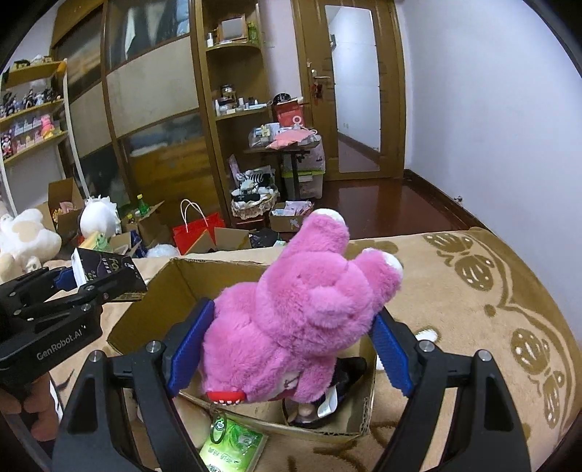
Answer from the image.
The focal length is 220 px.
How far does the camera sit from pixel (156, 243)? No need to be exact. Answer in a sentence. Pixel (156, 243) sits about 43 in away.
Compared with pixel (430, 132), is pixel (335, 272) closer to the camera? Yes.
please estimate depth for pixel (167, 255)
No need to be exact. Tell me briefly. 35 in, roughly.
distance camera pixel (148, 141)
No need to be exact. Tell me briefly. Roughly 45 in.
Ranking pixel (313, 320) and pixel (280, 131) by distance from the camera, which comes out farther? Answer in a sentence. That's pixel (280, 131).
